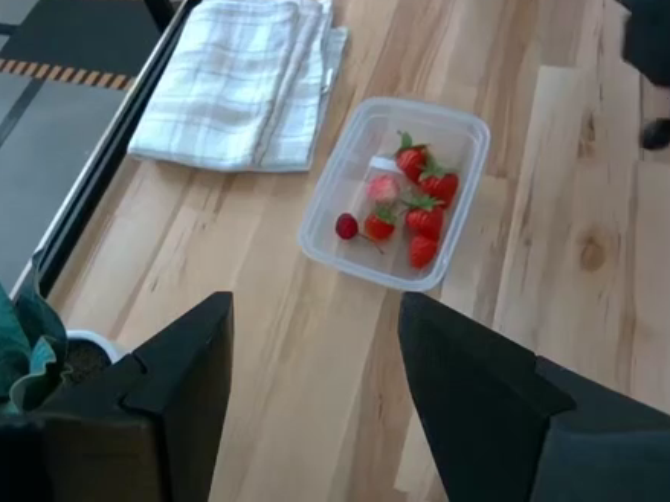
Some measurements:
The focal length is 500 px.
Query: How far does the small strawberry at (411, 153) sit to either side of the jaws?
Result: Right: 10.7 cm.
Query: Tell me how far into the scene the small strawberry at (411, 153) sits, measured from the camera.
Result: 45.3 cm.
